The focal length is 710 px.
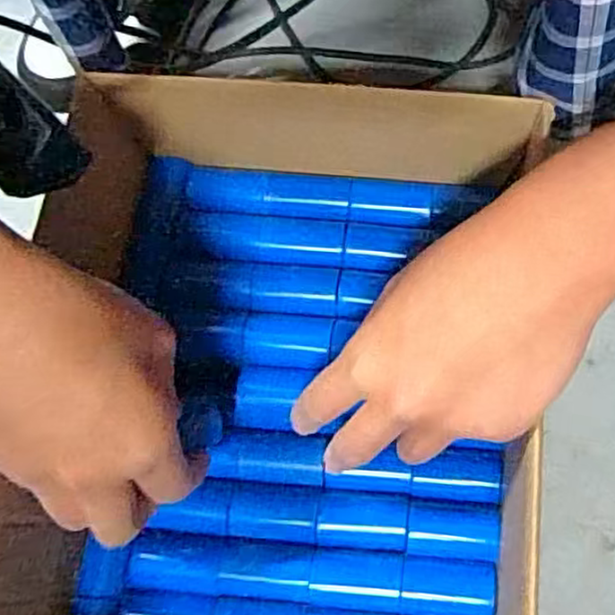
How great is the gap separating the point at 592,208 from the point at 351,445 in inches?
5.23

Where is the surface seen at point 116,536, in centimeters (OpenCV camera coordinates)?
(-7.4, 9.1, 30.5)

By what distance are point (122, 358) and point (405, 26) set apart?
32.7cm

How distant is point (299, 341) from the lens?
0.35m

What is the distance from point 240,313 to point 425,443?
12.9 cm

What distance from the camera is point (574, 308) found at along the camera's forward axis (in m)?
0.23

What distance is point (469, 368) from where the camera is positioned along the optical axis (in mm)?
247

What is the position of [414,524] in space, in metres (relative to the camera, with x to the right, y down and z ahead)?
(0.054, 0.104, 0.345)

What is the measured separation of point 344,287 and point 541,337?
0.433ft

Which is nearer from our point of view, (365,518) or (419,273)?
(419,273)

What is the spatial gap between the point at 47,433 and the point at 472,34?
363mm

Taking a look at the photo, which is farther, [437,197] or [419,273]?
[437,197]

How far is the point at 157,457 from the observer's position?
0.27m

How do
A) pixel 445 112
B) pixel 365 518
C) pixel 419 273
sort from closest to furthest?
1. pixel 419 273
2. pixel 445 112
3. pixel 365 518

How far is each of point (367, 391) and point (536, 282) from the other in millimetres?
75

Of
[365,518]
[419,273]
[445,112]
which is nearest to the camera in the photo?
[419,273]

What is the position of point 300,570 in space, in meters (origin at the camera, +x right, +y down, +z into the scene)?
(0.000, 0.123, 0.343)

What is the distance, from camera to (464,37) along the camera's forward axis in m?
0.46

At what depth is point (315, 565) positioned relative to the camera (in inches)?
13.52

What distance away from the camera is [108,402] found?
0.26 m

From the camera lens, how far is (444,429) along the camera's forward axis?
0.855ft

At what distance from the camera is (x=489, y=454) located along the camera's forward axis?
1.127 feet
